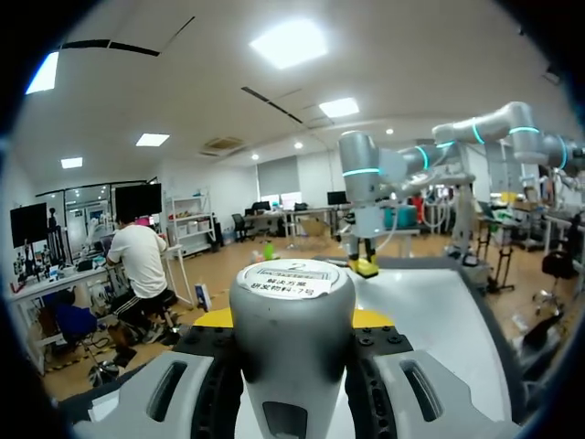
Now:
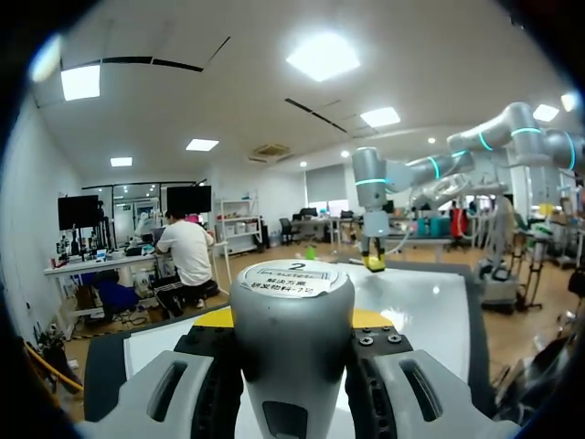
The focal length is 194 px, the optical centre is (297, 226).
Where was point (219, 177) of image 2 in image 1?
[170, 174]
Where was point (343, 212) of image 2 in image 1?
[296, 205]
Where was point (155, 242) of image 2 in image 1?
[106, 252]
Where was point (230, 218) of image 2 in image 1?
[182, 217]
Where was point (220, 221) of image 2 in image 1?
[172, 221]
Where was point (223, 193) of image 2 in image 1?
[174, 191]
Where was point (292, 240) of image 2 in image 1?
[246, 237]
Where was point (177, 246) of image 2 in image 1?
[129, 254]
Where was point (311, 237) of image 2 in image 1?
[265, 232]
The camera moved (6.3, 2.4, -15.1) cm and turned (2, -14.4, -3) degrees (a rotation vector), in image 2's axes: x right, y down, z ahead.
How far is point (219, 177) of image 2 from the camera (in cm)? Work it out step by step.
Same point in image 1: (170, 174)
Lens distortion: too large to triangulate
Depth by eye ≈ 487.2 cm
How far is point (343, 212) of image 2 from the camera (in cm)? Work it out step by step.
Same point in image 1: (296, 205)
Lens distortion: small
With the camera's turn undone = (296, 205) rotated by (-2, 14.4, 3) degrees = (347, 213)
Parallax in x = 347 - 343 = 4 px, too small to triangulate
Depth by eye ≈ 551.4 cm
